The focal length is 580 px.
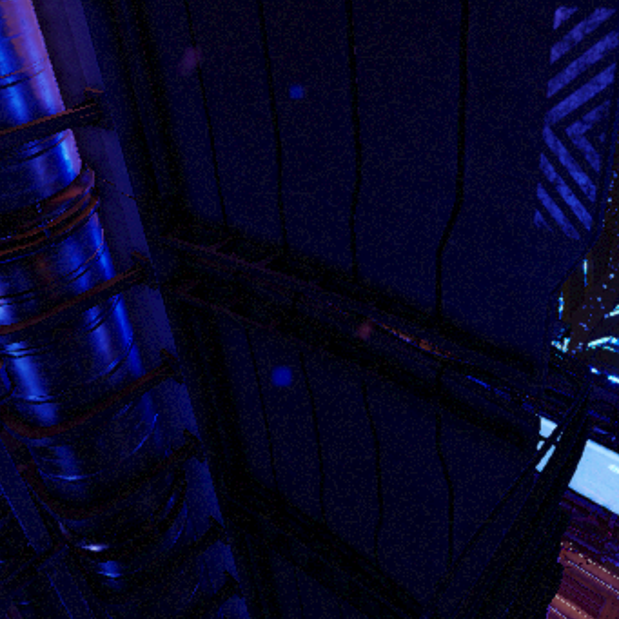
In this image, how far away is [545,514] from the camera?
4085 mm

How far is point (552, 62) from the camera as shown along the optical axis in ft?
9.81

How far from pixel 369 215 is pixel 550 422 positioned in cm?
3812

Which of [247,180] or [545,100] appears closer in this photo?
[545,100]

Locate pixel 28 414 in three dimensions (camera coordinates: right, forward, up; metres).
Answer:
(-3.38, 7.15, -1.20)

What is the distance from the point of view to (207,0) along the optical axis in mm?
4515

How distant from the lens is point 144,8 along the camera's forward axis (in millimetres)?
4980

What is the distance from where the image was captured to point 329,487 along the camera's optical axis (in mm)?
7722

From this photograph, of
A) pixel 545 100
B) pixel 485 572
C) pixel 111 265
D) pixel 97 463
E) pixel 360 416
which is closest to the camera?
pixel 545 100

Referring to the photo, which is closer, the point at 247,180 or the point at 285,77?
the point at 285,77

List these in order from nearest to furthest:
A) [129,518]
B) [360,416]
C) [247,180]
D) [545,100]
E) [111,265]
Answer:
[545,100]
[247,180]
[360,416]
[111,265]
[129,518]

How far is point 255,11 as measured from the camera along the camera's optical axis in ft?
14.0

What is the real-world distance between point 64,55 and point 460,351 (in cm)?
493

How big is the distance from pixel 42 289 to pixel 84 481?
9.69ft

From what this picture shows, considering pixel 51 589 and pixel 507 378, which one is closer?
pixel 507 378

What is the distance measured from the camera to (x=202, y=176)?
589cm

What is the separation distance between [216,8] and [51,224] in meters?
2.87

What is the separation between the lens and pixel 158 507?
8.87 metres

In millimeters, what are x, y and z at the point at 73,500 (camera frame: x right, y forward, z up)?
(-3132, 8104, -2433)

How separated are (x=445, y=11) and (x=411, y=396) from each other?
3.16 meters

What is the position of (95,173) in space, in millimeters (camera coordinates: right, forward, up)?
(-2563, 6681, 1650)

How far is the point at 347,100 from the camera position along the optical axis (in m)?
4.16

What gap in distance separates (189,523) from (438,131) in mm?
8176
